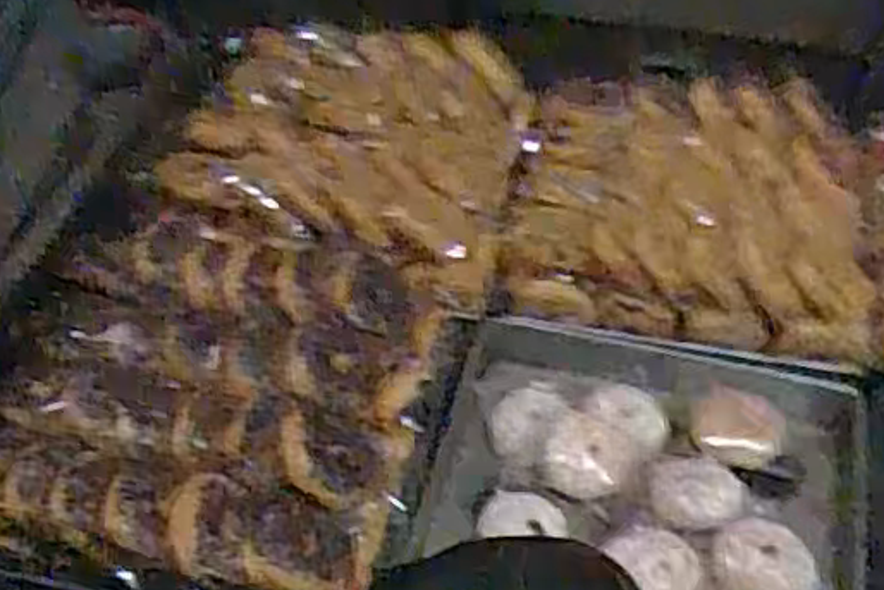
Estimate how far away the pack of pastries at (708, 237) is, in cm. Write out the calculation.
Edges: (507, 220), (862, 220)
True size ≈ 41.2 cm
Apparent size = 862 - 507 = 355 px
Focal length ≈ 1080 px
Depth = focal length · true size / apparent size = 1080 · 41.2 / 355 = 125.3 cm
